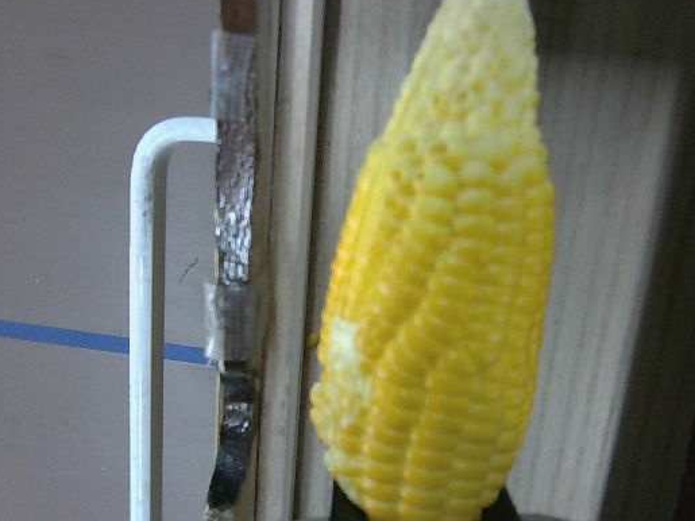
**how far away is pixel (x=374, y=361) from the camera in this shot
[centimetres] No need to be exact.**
Around 11 centimetres.

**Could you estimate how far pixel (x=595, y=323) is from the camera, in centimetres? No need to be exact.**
Around 22 centimetres.

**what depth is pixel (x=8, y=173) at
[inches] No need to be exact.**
Around 14 inches.

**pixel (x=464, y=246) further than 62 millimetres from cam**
Yes.

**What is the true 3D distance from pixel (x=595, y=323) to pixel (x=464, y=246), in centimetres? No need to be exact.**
Around 15 centimetres.

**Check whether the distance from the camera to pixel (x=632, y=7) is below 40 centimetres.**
Yes.

